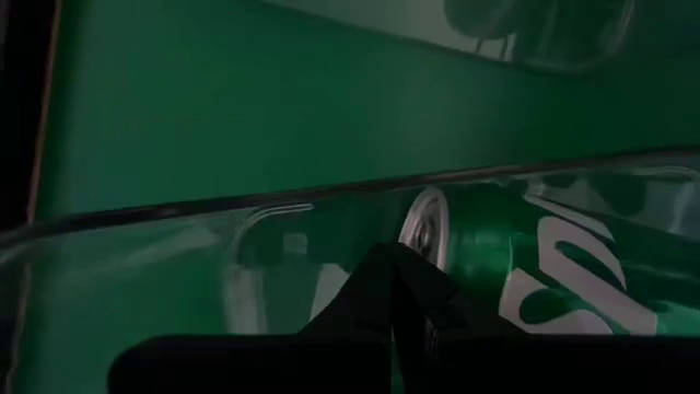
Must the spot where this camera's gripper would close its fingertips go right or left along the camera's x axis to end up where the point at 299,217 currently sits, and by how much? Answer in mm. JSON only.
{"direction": "left", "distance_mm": 34}

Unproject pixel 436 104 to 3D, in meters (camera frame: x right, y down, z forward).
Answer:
(0.037, -0.042, 0.155)

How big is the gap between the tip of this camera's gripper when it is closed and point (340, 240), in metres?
0.051

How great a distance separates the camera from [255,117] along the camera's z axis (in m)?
0.154

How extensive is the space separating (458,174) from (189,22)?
133 mm

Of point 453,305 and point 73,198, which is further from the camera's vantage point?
point 73,198

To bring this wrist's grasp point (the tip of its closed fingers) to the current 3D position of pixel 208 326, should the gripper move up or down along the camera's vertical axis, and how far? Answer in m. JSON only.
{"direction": "down", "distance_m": 0.039}

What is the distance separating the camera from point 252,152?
155mm

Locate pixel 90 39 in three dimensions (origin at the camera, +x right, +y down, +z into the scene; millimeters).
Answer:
(-111, -68, 149)

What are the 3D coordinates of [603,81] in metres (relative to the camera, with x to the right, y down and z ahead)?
(0.112, -0.053, 0.157)

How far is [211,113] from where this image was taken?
15.3 cm

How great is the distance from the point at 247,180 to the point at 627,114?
17.3 centimetres

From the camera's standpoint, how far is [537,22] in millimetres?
152

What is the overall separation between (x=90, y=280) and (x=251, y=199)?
3.23 inches

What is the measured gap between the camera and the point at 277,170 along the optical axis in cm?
15.6

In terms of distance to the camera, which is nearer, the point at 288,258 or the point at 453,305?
the point at 453,305

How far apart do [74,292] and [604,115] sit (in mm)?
252

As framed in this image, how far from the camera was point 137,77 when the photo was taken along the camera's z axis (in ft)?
0.494

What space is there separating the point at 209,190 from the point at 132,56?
66mm

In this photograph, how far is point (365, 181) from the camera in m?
0.157

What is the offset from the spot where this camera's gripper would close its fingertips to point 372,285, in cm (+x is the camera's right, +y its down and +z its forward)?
(-0.6, -0.1, -3.3)

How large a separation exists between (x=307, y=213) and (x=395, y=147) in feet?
0.160

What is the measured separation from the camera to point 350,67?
0.153 meters

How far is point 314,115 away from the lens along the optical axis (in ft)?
0.506
